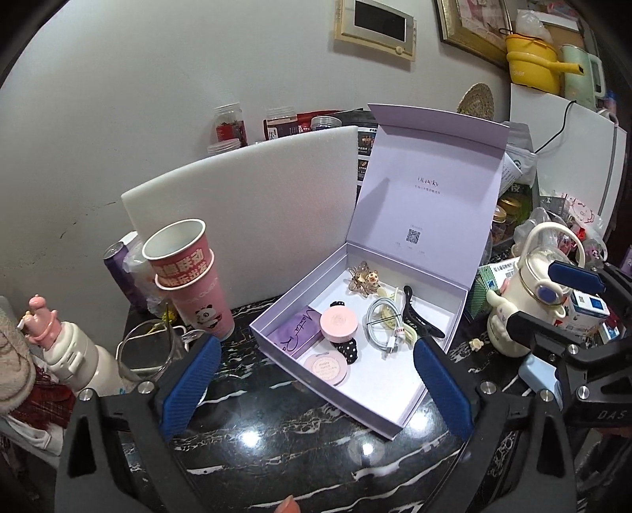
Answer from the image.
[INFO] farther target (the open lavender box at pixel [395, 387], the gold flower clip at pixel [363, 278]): gold flower clip
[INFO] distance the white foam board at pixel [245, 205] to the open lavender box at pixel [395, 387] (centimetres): 31
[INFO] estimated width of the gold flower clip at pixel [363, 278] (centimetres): 4
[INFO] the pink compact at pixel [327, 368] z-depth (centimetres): 29
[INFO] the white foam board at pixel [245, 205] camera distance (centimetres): 31
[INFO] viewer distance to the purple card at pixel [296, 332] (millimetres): 328
